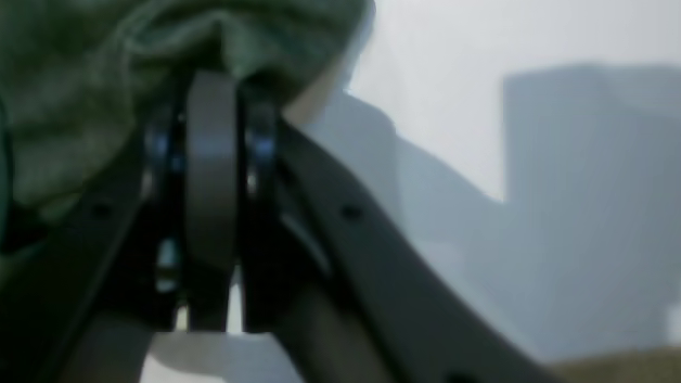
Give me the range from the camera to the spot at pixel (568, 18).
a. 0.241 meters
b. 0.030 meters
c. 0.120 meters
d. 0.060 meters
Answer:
c.
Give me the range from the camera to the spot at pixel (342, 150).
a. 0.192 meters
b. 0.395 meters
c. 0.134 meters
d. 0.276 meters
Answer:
c.
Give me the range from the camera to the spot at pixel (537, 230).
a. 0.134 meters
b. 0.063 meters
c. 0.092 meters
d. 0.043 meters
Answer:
a.
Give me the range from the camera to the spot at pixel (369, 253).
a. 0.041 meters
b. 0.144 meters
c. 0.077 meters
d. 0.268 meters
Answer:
c.
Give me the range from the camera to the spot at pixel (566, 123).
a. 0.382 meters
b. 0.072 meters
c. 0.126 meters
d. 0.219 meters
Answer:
c.
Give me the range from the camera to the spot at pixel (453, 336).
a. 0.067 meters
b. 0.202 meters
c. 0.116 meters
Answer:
a.
